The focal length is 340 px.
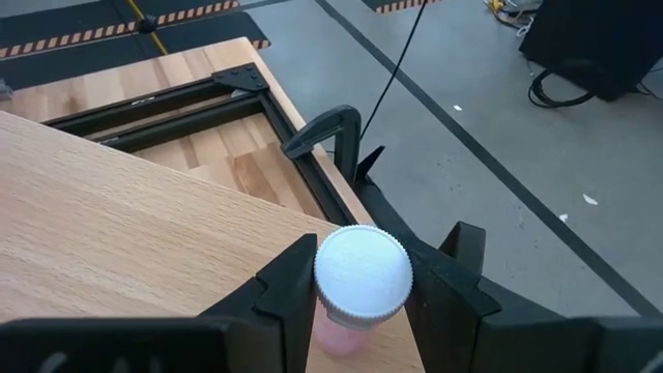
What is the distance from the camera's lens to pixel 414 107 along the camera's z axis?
1688 mm

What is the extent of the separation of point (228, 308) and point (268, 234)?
106 mm

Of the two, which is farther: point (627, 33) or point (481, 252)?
point (627, 33)

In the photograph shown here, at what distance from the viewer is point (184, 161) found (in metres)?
0.387

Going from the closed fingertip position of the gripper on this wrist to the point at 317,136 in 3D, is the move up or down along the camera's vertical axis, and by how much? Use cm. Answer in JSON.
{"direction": "up", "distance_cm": 7.4}

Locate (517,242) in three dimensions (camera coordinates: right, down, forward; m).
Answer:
(0.706, 0.207, 1.253)

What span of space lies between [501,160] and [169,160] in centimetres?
146.7

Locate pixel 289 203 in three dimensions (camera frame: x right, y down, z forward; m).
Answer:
(-0.041, 0.017, 0.354)

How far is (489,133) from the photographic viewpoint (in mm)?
1593

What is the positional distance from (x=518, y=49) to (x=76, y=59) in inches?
99.96

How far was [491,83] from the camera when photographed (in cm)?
182.1

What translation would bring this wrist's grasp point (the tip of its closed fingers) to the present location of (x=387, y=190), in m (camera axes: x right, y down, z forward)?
(0.232, -0.008, 1.274)

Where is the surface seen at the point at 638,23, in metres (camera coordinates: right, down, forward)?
(1.377, -0.729, 1.490)

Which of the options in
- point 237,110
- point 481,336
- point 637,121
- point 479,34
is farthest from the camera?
point 479,34

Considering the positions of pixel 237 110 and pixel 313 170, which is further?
pixel 237 110

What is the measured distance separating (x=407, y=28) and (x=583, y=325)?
2390 millimetres

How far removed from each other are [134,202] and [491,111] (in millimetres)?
1808

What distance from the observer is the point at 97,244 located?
162 millimetres

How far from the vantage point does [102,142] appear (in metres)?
0.377

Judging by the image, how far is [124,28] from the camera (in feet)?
6.615

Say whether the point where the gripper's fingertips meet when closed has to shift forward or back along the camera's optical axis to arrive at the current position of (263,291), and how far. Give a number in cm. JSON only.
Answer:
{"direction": "back", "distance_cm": 4.2}

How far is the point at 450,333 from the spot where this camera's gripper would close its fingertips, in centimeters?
4.3

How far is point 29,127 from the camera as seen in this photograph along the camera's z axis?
20.7 centimetres

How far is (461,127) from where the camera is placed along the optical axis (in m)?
1.608

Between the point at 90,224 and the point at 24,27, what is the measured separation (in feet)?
8.807

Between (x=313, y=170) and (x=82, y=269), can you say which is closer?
(x=82, y=269)

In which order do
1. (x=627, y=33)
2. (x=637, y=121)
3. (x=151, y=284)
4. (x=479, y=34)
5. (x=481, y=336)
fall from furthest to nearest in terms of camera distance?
(x=479, y=34) → (x=637, y=121) → (x=627, y=33) → (x=151, y=284) → (x=481, y=336)
